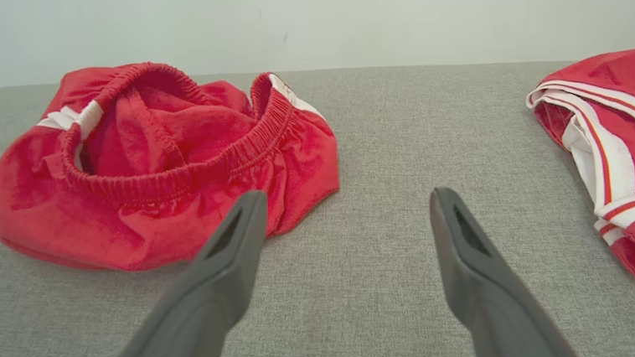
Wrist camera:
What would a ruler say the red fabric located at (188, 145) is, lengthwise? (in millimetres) 188 mm
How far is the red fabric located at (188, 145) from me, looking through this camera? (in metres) 0.223 m
